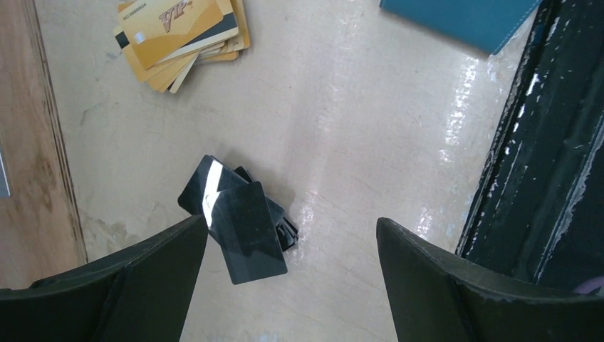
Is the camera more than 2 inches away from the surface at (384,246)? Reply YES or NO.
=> YES
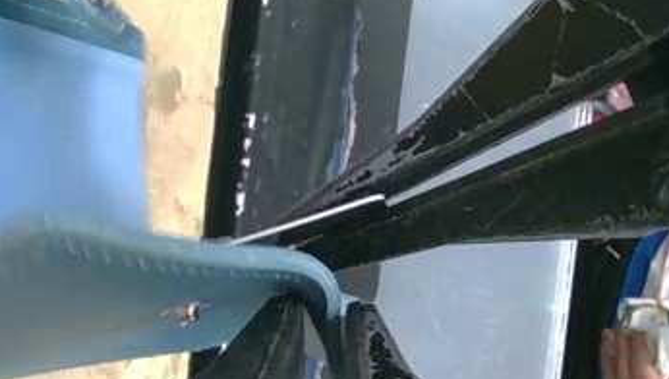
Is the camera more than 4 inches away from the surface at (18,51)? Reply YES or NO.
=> YES
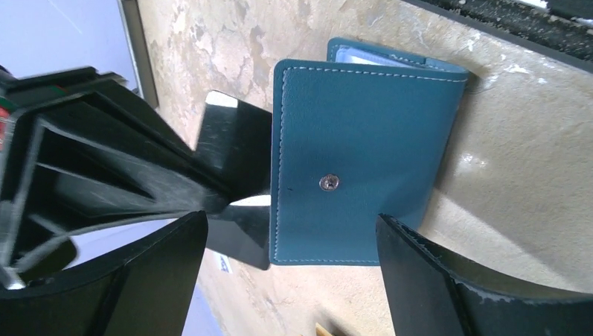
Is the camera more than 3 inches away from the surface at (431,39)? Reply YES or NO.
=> YES
